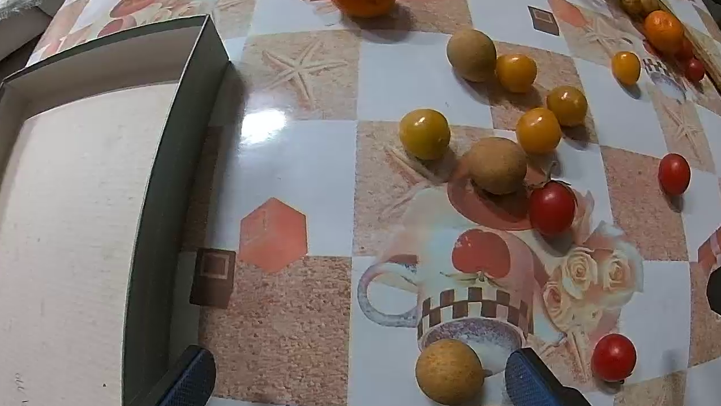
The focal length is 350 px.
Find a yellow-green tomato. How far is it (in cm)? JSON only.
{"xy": [425, 133], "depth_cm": 13.2}
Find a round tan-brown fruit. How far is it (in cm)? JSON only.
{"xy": [449, 371], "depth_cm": 11.6}
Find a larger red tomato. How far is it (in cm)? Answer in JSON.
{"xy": [552, 206], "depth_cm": 12.6}
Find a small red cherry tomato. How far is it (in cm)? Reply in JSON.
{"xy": [613, 357], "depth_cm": 11.5}
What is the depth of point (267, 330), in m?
0.14
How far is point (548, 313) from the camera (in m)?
0.14
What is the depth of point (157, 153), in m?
0.12
